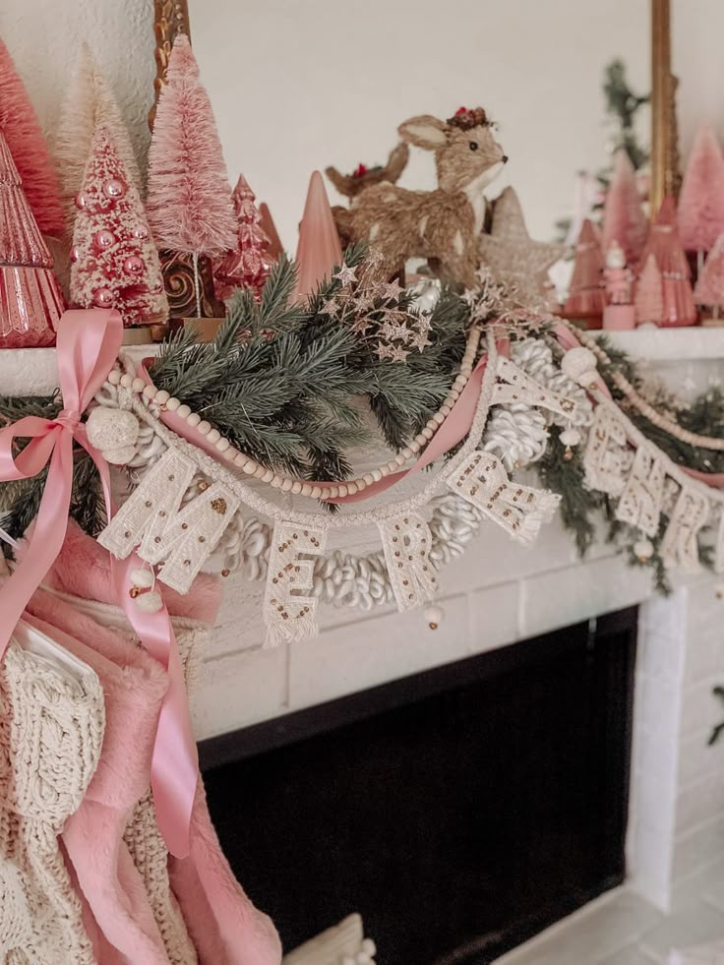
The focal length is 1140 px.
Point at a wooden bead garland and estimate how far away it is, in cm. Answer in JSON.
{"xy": [294, 482], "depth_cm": 138.9}
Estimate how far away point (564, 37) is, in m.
1.93
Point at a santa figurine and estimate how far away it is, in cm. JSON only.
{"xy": [618, 290], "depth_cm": 187.6}
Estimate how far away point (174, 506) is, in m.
1.34
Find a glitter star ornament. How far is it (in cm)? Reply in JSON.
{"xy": [518, 254], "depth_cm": 179.8}
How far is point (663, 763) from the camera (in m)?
2.16
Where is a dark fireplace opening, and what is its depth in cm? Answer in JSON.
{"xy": [440, 800], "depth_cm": 191.7}
